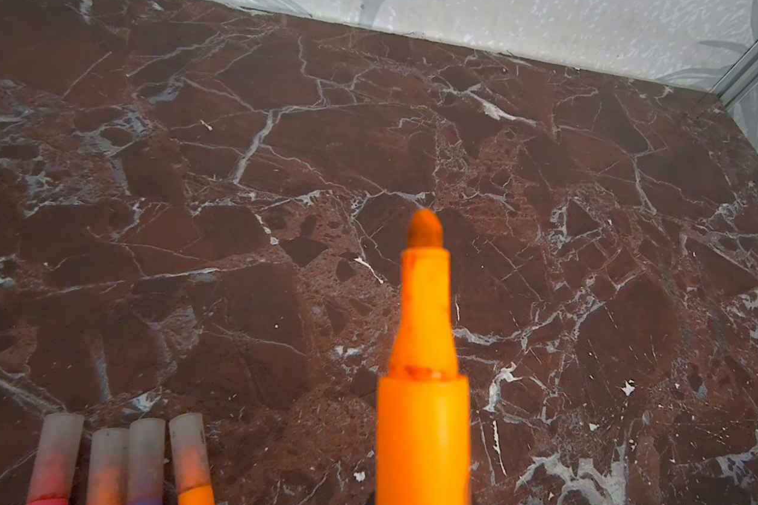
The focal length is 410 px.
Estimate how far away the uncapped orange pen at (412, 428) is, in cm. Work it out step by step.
Actual span: about 1.4 cm
Opposite edges: (377, 428), (470, 428)
Span in pixels = 470 - 377 = 93 px
Depth = focal length * actual span / span in pixels = 410 * 1.4 / 93 = 6.2 cm
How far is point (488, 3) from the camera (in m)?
0.49
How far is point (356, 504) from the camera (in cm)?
22.7
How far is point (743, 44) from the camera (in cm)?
62.4
